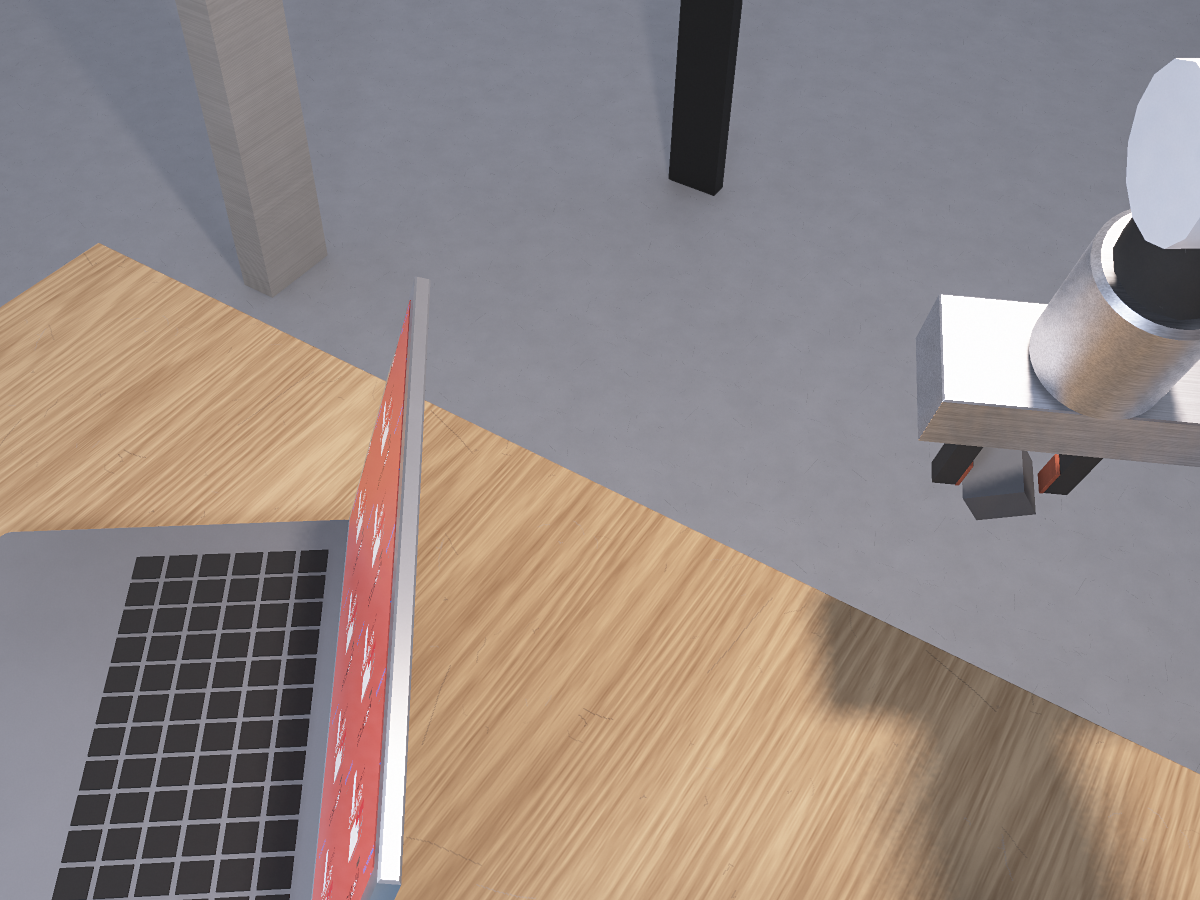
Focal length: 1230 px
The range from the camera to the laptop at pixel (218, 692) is 66 centimeters.
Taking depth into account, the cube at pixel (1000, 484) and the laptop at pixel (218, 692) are 43 centimeters apart.
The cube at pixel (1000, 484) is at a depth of 66 centimeters.
